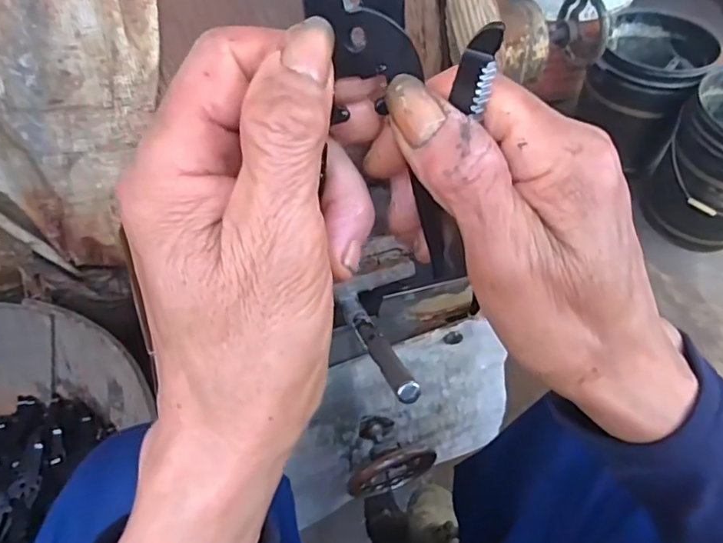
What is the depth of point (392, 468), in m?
0.655
